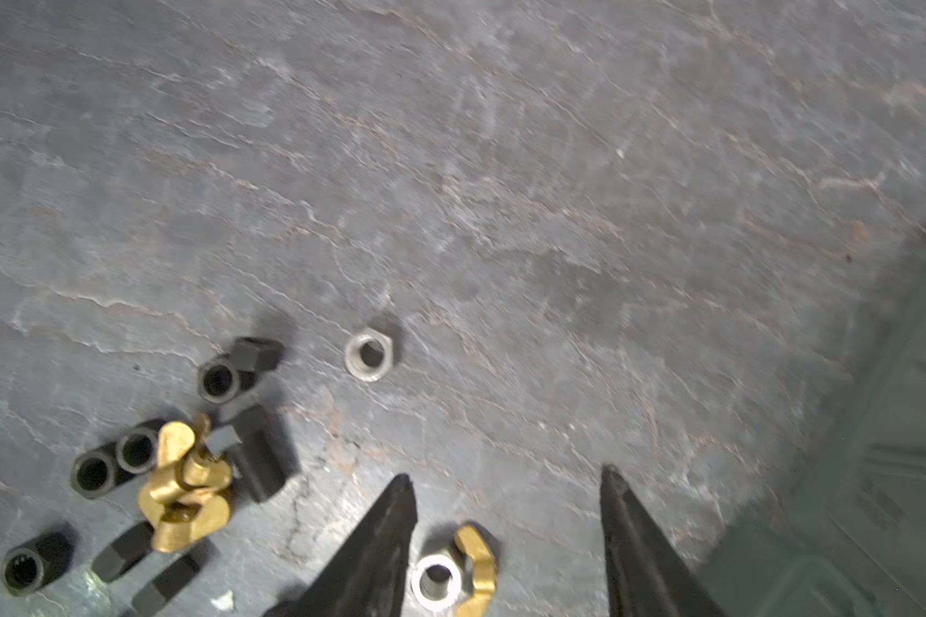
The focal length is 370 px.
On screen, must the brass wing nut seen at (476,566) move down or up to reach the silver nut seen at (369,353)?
up

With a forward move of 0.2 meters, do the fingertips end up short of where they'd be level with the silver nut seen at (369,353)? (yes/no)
no

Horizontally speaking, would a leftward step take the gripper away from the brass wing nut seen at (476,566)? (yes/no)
no

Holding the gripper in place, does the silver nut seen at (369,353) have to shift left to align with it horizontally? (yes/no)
no

